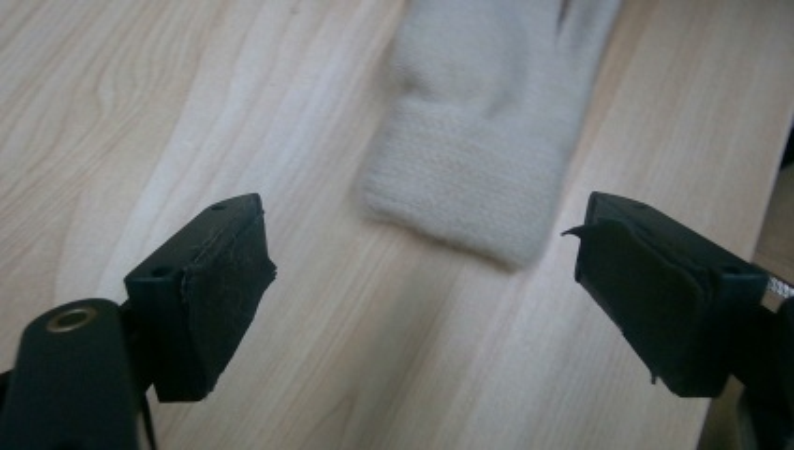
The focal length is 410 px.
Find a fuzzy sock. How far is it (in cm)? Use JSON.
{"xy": [495, 59], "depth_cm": 16.3}
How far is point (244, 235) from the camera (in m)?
0.086
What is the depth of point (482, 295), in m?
0.164
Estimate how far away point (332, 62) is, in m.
0.186
